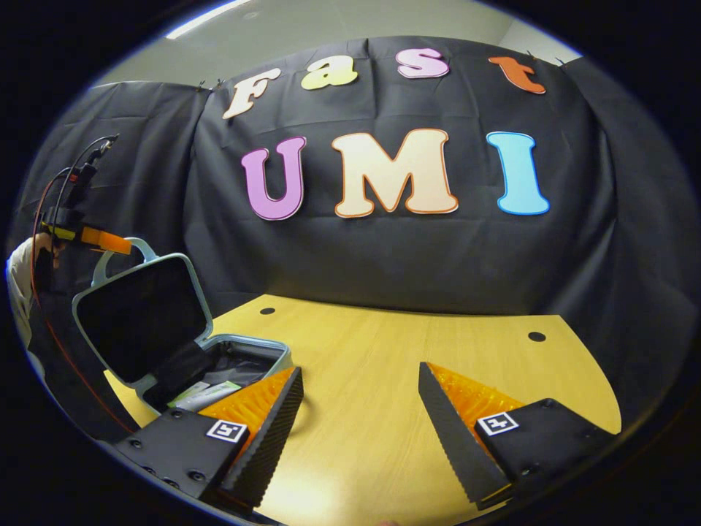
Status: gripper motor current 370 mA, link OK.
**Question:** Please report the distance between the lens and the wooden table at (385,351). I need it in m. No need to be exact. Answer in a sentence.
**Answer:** I'd say 0.53 metres.

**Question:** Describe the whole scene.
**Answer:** A fisheye view looks past two black and orange gripper fingers onto a light wooden table. An open pale blue case sits on the left, and beside it someone at the edge holds a device with an orange tip. Behind the table hangs a black cloth with colourful letters on it.

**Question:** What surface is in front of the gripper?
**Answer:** A light wooden table top.

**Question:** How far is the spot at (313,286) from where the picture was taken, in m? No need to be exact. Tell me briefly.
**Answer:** Approximately 0.81 metres.

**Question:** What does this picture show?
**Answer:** It shows a gripper with orange and black fingers over a wooden table, with an open case on the left and colourful letters on a black cloth behind.

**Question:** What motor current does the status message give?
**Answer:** The motor current is 370 mA.

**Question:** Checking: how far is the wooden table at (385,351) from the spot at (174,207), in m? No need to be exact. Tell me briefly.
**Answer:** Estimated: 1.15 metres.

